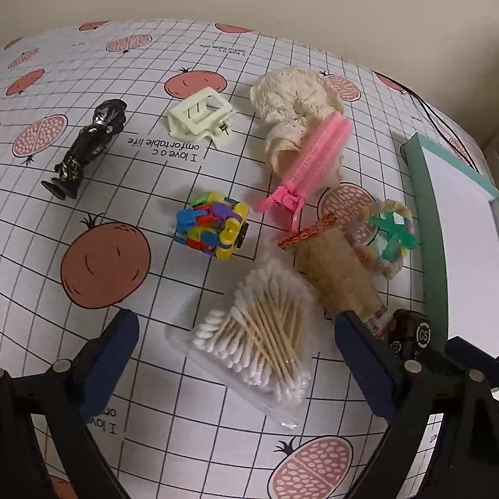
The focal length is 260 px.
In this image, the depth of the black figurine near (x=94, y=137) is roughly 171 millimetres.
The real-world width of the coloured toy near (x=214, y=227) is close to 42 millimetres.
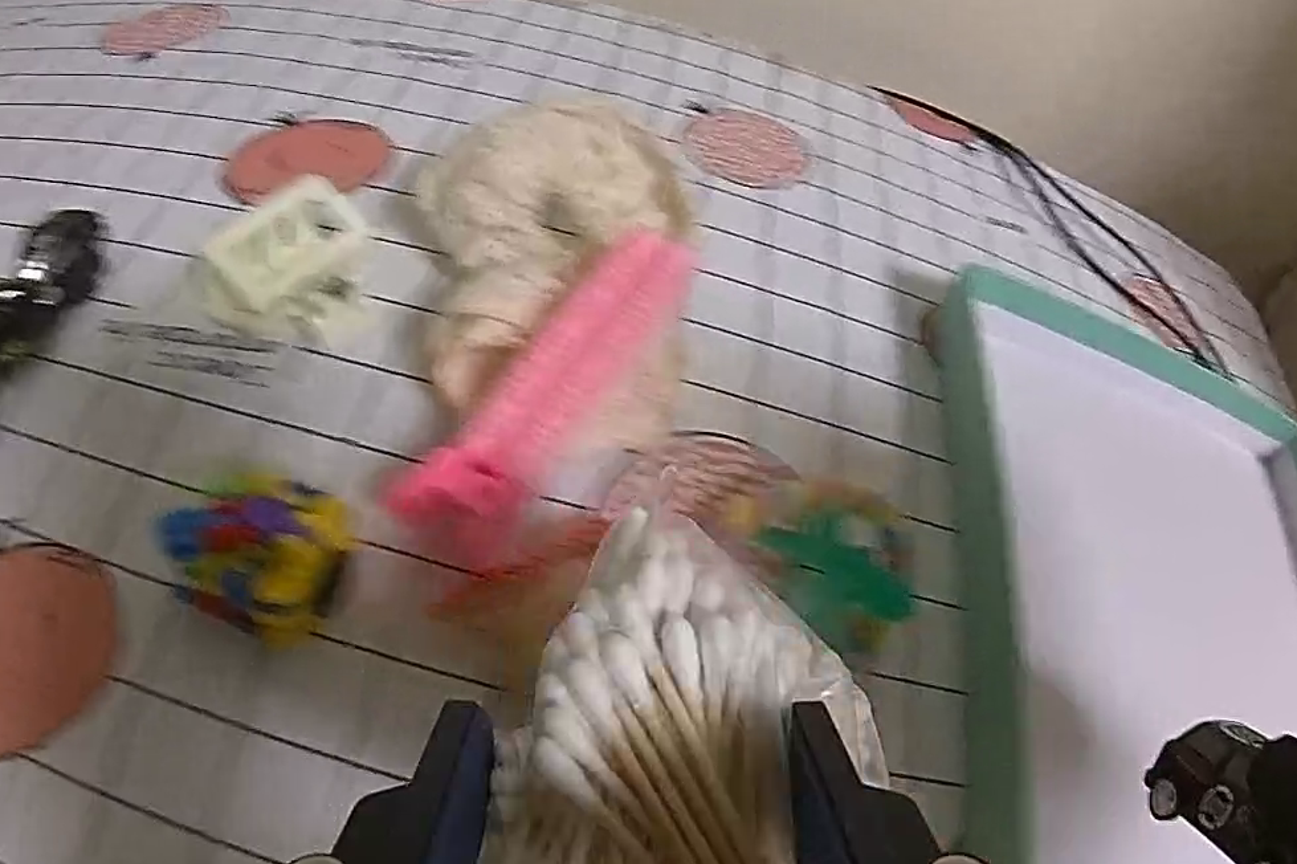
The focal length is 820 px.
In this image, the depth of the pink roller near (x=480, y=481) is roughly 200 millimetres.
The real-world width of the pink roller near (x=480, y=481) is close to 24 millimetres.
